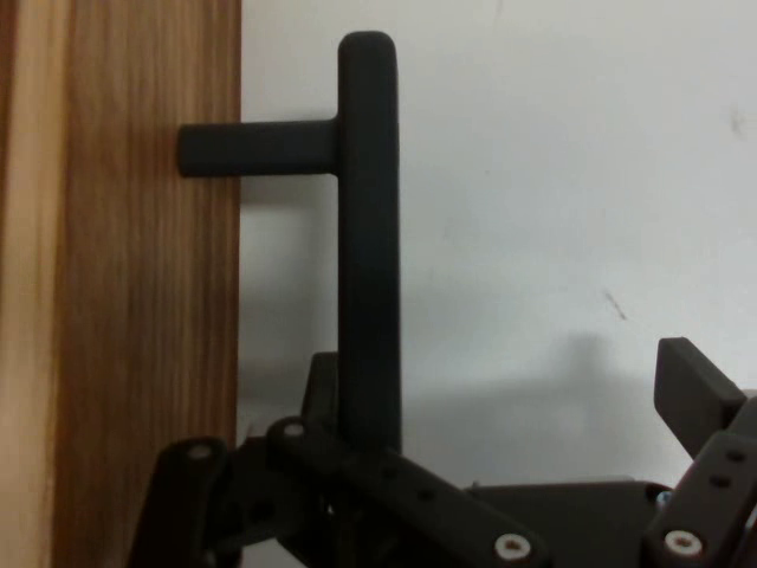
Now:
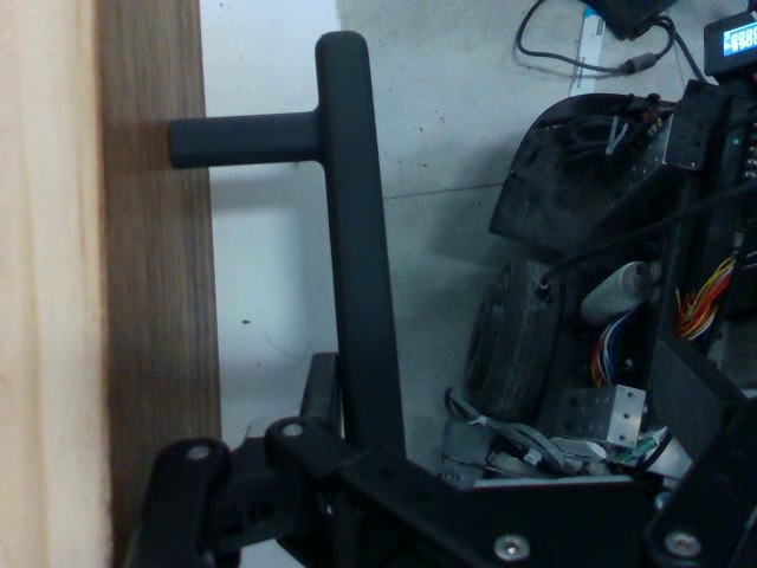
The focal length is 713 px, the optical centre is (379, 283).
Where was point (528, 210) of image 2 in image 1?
out of view
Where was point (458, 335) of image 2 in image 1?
out of view
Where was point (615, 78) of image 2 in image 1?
out of view
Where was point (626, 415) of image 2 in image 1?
out of view
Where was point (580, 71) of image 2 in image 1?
out of view
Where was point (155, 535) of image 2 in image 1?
on the gripper
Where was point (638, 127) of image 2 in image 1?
out of view
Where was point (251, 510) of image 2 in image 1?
moved
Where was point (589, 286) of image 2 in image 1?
out of view
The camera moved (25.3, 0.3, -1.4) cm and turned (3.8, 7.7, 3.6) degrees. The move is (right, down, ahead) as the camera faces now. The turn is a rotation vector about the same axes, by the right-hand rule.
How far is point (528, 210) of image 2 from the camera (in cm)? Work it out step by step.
Match in image 1: out of view, so can't triangulate
Depth ≈ 61.9 cm
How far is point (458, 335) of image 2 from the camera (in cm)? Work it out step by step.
Match in image 1: out of view, so can't triangulate
Depth ≈ 68.8 cm
